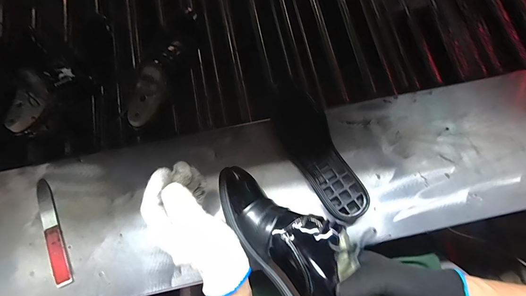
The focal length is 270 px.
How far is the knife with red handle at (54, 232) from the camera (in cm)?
41.9
